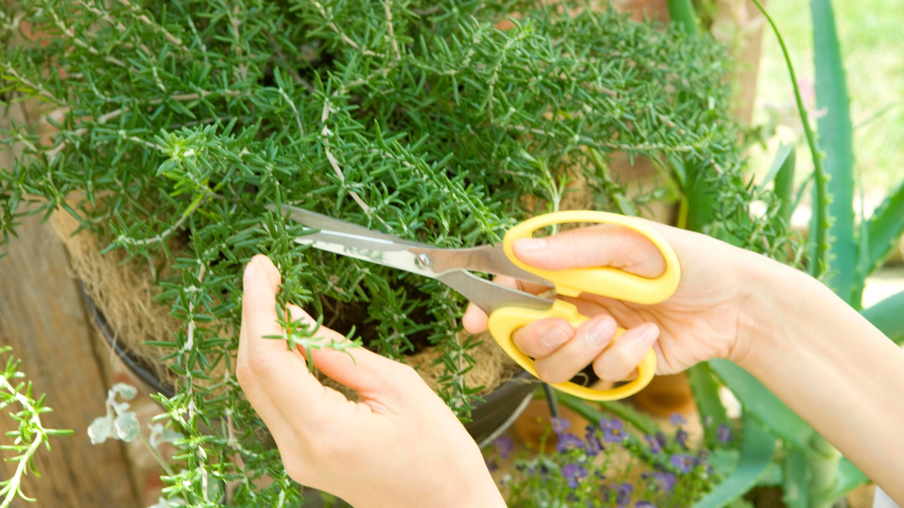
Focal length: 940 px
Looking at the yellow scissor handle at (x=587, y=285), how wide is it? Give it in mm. My estimate is 81 mm.
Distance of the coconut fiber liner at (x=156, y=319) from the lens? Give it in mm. Roughly 442 mm.
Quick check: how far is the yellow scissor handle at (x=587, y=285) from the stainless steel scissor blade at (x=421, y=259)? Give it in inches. About 2.8 in, straight-line.
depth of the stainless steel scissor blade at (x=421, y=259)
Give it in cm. Looks like 38.1 cm.
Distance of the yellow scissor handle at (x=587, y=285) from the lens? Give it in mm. About 396 mm.
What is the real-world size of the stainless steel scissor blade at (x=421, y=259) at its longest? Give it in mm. 122 mm or so.
